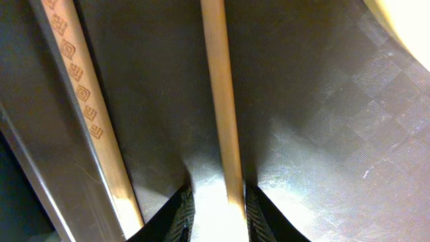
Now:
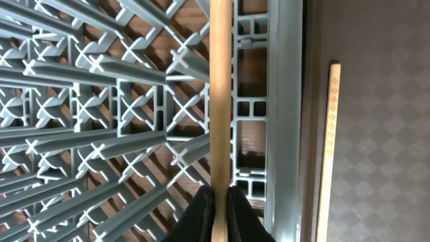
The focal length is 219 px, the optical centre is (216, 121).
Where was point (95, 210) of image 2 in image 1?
out of view
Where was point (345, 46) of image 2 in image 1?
out of view
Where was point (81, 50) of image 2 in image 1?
out of view
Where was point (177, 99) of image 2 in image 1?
out of view
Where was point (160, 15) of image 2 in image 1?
out of view
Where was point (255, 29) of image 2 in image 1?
out of view
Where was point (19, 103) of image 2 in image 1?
out of view
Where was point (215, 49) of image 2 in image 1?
moved
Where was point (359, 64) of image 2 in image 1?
out of view
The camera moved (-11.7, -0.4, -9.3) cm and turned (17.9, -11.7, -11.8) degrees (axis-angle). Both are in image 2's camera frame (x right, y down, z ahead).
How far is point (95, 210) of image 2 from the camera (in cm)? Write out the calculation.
Match in image 1: out of view, so can't triangulate
Estimated depth ≈ 22.2 cm
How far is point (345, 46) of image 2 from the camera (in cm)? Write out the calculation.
Match in image 1: out of view, so can't triangulate
Estimated depth ≈ 17.2 cm
